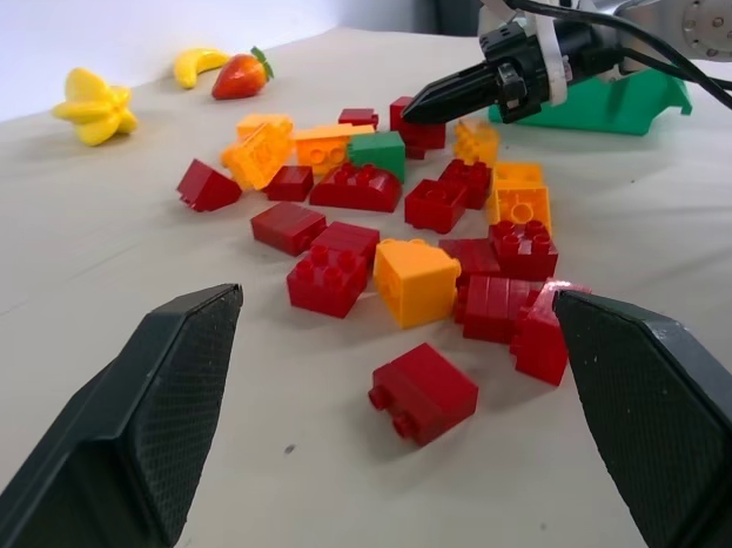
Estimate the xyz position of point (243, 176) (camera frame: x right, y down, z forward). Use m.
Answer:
(-0.088, -0.070, 0.331)

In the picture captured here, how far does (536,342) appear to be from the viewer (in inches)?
6.94

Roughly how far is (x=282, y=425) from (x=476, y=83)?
28.0 centimetres

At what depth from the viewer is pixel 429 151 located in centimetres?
38.7

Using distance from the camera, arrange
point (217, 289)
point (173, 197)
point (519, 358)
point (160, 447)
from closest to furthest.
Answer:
1. point (160, 447)
2. point (217, 289)
3. point (519, 358)
4. point (173, 197)

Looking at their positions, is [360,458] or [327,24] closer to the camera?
[360,458]

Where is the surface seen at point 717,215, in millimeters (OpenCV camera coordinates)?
(223, -37, 287)

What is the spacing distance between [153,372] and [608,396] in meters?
0.075

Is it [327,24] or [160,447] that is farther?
[327,24]

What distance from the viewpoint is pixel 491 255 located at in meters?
0.235

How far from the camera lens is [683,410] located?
63mm

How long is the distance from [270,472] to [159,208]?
0.784 feet

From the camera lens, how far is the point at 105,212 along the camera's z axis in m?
0.329

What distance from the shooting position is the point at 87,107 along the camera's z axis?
0.421m

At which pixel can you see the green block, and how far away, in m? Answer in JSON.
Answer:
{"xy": [377, 151], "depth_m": 0.325}

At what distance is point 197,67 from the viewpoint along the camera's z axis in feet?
2.196

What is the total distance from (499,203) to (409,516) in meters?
0.179

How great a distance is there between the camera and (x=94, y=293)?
0.250 metres
